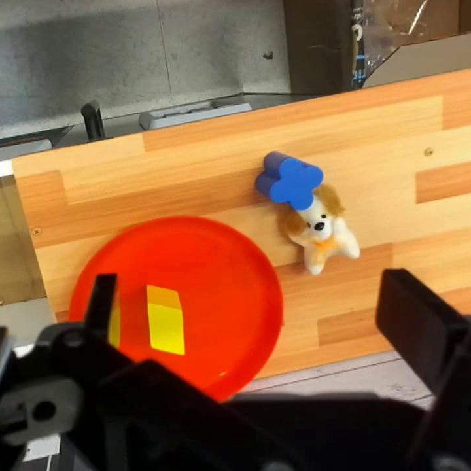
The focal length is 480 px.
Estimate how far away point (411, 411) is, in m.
0.094
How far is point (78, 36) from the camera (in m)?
0.874
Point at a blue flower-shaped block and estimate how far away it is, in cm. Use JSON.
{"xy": [294, 183], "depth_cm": 36.0}
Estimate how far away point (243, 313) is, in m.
0.424
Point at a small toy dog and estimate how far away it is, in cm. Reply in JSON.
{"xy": [326, 236], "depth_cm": 37.1}
